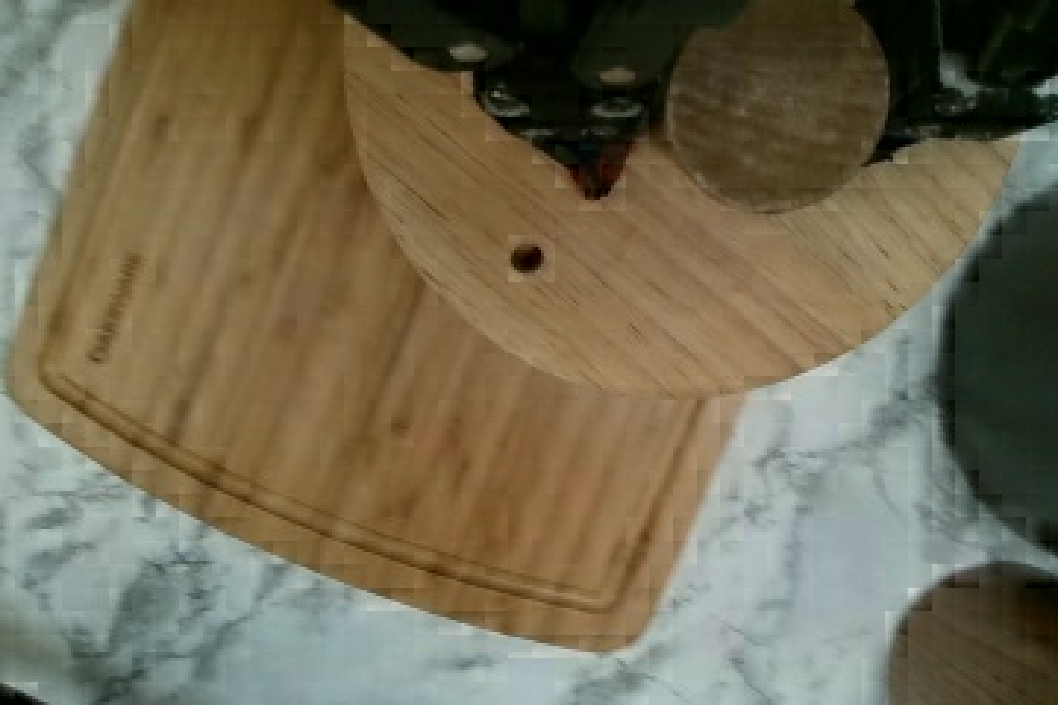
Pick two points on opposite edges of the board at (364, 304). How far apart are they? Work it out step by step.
Physical size ~ 28.8 cm
Edges: (72, 180), (716, 454)
Size in the image = sqrt((716 - 72)**2 + (454 - 180)**2) = 700 px
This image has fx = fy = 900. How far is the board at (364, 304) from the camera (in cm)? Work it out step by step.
Depth = focal length * physical size / size in the image = 900 * 28.8 / 700 = 37.0 cm
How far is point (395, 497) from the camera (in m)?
0.37
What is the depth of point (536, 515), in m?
0.36
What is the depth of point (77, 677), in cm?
40.7
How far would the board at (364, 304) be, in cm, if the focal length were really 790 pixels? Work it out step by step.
Depth = focal length * physical size / size in the image = 790 * 28.8 / 700 = 32.5 cm
